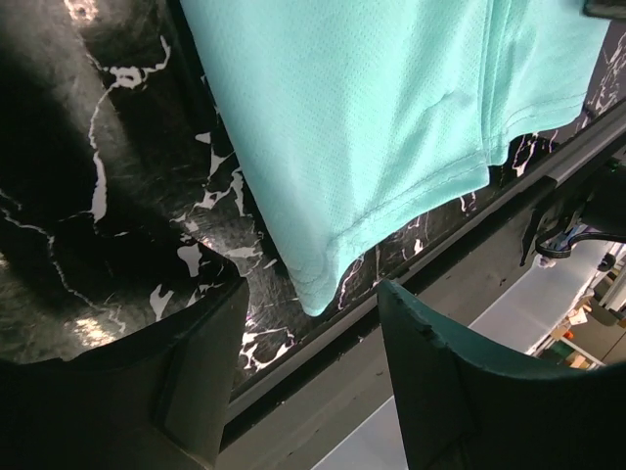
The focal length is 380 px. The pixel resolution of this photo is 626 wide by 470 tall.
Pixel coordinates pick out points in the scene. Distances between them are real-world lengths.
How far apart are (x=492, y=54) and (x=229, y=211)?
0.13m

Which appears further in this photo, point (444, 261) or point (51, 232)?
point (444, 261)

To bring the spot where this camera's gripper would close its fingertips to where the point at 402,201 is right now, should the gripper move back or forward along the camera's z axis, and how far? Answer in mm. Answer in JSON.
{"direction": "forward", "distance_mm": 23}

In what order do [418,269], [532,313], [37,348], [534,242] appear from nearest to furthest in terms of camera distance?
[37,348], [418,269], [534,242], [532,313]

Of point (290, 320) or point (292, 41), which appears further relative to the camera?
point (290, 320)

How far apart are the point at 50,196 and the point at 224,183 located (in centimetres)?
4.7

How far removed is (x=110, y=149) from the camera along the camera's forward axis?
0.10 metres

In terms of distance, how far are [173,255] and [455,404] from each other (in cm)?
9.4

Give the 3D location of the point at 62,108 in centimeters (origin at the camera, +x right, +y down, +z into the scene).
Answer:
(-5.7, -3.0, 8.6)

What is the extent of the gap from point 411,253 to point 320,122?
12.7 cm

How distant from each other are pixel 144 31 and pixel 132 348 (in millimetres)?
71

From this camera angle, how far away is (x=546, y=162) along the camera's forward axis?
289 millimetres

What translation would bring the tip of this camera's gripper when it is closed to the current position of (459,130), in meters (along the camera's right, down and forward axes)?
(0.066, -0.067, 0.019)

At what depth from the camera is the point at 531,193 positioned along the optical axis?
0.996 feet

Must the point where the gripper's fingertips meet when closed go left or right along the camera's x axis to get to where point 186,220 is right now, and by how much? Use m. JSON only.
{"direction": "left", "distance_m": 0.039}

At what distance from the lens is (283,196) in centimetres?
12.8

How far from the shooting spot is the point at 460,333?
9.1cm

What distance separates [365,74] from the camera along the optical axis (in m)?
0.12

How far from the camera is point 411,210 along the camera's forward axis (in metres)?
0.18

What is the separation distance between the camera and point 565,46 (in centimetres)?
19.0

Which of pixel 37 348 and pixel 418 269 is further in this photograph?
pixel 418 269

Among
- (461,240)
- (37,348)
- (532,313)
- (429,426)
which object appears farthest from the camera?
(532,313)

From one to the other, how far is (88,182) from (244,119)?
0.04 metres

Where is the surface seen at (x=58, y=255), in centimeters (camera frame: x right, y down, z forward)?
(-6.9, 0.4, 10.2)

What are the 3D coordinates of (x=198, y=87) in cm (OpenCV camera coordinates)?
(-3.1, -4.1, 10.2)

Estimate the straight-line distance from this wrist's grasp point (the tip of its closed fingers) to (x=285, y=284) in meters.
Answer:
0.02

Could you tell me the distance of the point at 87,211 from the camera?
0.10 m
